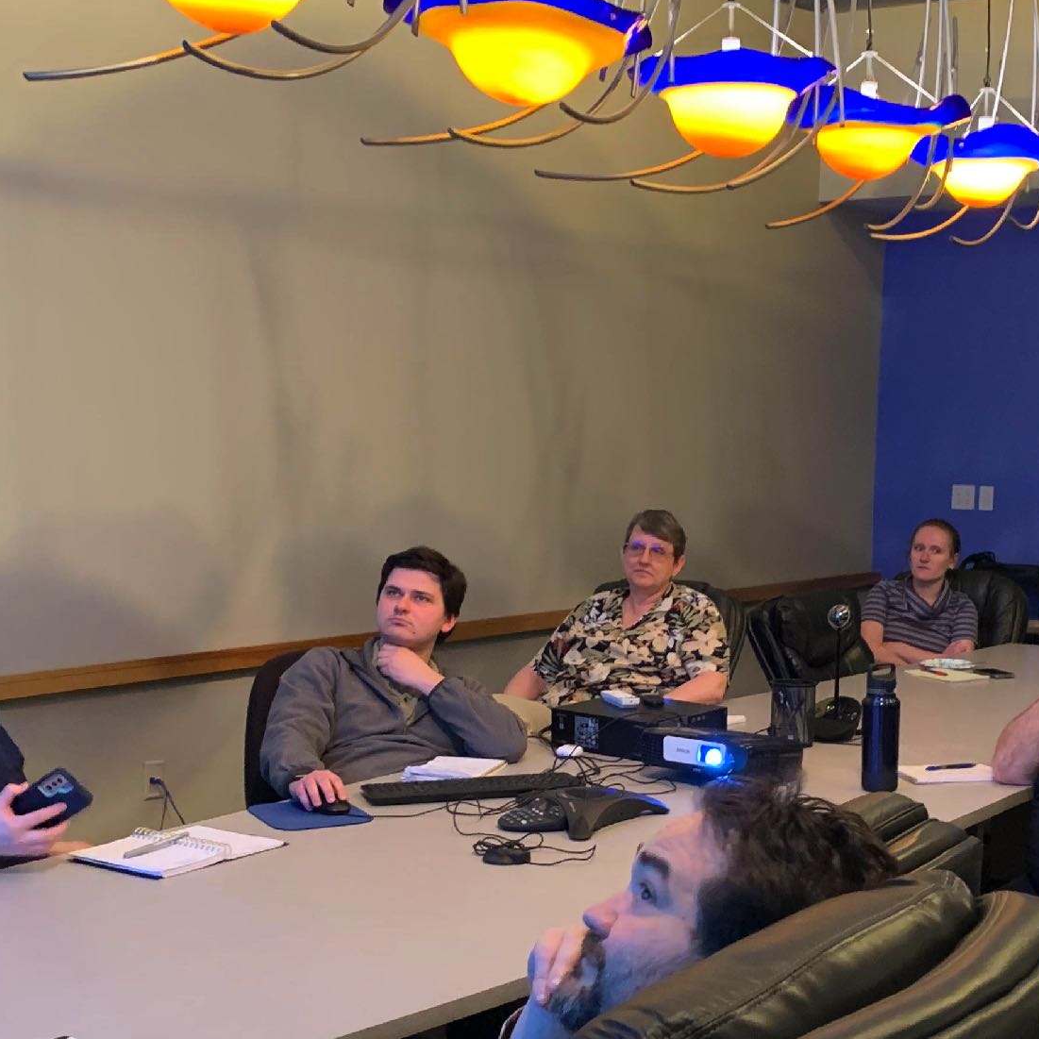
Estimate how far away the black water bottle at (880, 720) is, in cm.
353.7
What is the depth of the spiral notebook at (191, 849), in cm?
288.3
